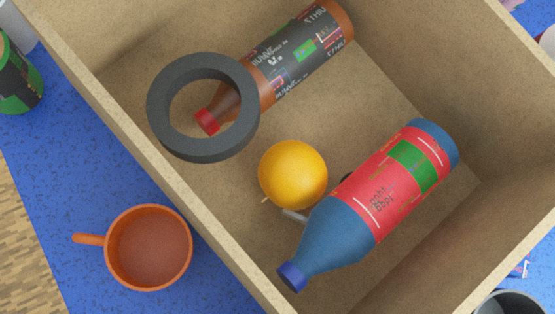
I want to know how far the point at x=40, y=190 is from the camera. -> 58.4 centimetres.
Let me know whether the bottle seen at x=283, y=61 is farther from the camera than 90 centimetres. -> No.
Quick check: how far is the bottle seen at x=283, y=61 from the point at x=113, y=32? -> 17.7 centimetres.
the depth at the point at x=12, y=311? -> 142.7 centimetres.
Next, the distance between the point at x=12, y=311 and the point at x=194, y=97. -> 110.7 centimetres.
Depth to the point at x=113, y=32, please. -> 55.4 centimetres.
From the camera, how far is the point at x=366, y=62? -> 66.0 centimetres.
